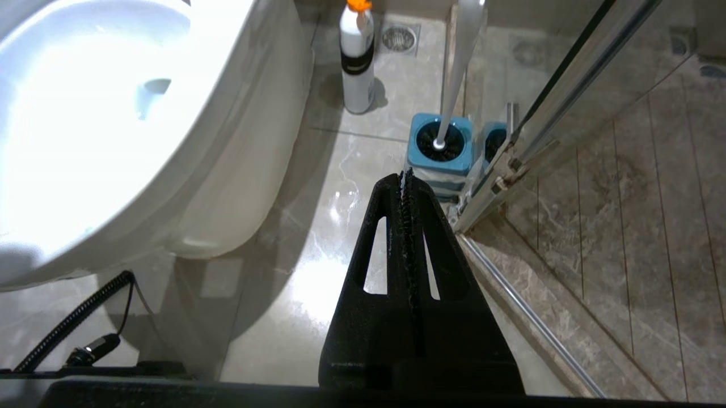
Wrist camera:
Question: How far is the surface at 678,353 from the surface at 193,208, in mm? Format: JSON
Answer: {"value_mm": 808}

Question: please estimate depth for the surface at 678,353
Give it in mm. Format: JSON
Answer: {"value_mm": 608}

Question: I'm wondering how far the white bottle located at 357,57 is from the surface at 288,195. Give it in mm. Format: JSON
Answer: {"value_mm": 299}

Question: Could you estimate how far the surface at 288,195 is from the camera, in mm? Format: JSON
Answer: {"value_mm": 749}

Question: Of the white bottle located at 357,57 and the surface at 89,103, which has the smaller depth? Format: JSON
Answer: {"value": "surface at 89,103"}

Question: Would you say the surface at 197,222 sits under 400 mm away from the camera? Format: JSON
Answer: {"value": false}

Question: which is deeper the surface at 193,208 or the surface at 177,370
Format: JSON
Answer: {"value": "surface at 177,370"}

